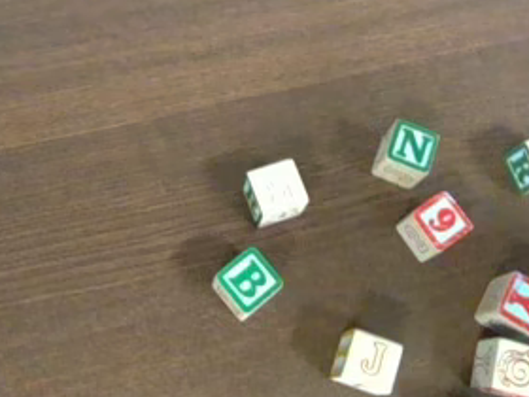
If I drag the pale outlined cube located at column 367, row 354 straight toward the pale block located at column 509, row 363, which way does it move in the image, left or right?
right
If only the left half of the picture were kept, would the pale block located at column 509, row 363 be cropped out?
yes
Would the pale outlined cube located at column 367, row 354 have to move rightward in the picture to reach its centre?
no
